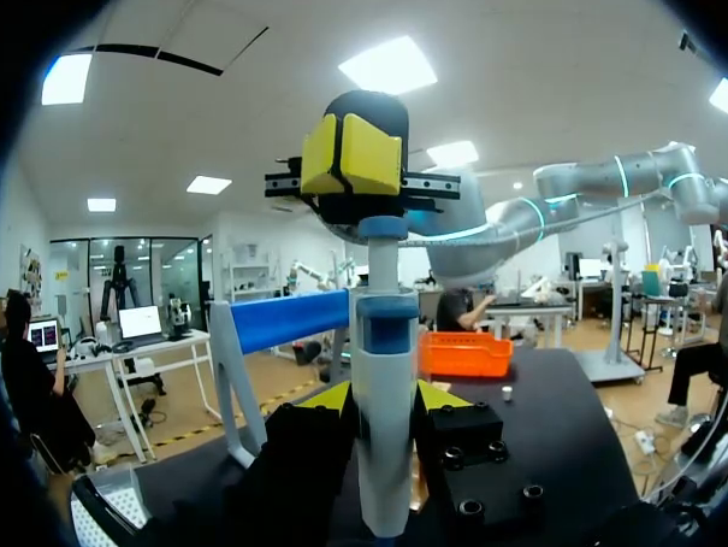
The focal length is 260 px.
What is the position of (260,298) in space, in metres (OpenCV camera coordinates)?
(-2.087, 0.475, 4.839)

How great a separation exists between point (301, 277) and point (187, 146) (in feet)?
12.732

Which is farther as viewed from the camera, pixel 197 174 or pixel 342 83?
pixel 197 174

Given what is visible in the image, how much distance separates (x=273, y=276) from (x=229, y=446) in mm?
5128

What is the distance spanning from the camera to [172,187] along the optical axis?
2.942m

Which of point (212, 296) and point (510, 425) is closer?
point (510, 425)

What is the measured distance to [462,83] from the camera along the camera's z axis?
5.348 feet

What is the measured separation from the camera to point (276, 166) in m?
3.110

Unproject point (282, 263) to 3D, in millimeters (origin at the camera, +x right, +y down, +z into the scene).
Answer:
(-1790, -234, 5401)

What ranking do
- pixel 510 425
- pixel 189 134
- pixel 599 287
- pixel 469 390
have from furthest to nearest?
pixel 599 287
pixel 189 134
pixel 469 390
pixel 510 425

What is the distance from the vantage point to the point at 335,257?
3.617m

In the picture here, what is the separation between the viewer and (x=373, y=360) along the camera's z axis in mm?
111

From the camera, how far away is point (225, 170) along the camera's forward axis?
290.5 centimetres

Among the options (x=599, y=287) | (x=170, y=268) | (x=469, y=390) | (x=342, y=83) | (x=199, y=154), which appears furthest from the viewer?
(x=170, y=268)

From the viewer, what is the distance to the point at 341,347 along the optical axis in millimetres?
539

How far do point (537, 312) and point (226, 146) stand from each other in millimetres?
3397

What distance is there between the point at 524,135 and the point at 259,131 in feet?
9.844

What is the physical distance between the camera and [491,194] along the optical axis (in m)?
4.462

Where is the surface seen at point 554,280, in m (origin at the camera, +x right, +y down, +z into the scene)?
(3.948, 0.086, 4.267)

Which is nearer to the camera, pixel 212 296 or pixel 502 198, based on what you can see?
pixel 502 198

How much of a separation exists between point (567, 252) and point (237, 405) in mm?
6039

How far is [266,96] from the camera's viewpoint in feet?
5.614

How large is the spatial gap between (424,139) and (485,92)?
42.39 inches
